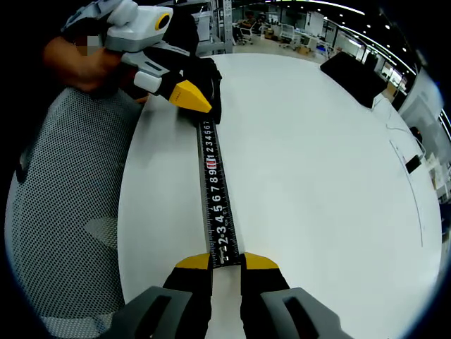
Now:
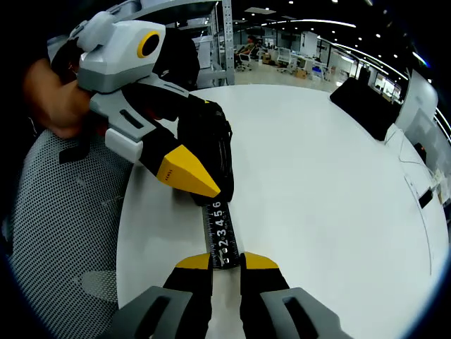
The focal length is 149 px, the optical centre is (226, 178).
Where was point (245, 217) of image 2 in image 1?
[231, 139]
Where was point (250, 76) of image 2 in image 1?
[250, 49]
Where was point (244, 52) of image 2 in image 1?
[245, 27]
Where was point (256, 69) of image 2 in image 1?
[257, 43]
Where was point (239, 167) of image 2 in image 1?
[229, 108]
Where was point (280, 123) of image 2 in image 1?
[268, 81]
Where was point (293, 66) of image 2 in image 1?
[296, 42]
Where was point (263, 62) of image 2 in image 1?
[266, 37]
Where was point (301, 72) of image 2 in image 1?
[304, 49]
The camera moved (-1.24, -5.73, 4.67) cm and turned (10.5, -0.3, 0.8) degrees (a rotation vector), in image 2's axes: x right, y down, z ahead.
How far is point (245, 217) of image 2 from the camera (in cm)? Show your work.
Same point in image 1: (231, 139)
Lens distortion: small
Without the rotation = (231, 139) rotated by (-10.5, 0.3, -0.8) degrees = (231, 167)
Disparity in y = 167 - 217 = -50 px
Pixels from centre = 167 - 178 = -11 px
Depth = (focal length × move down - pixels from centre × move ahead) / disparity = (149 × (-5.73) - (-11) × 4.67) / (-50) = (-853.77 - (-51.37)) / (-50) = -802.4 / (-50) = 16.0 cm
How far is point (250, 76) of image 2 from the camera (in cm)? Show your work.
Same point in image 1: (250, 49)
Lens distortion: too large to triangulate
Estimated depth ≈ 271.5 cm
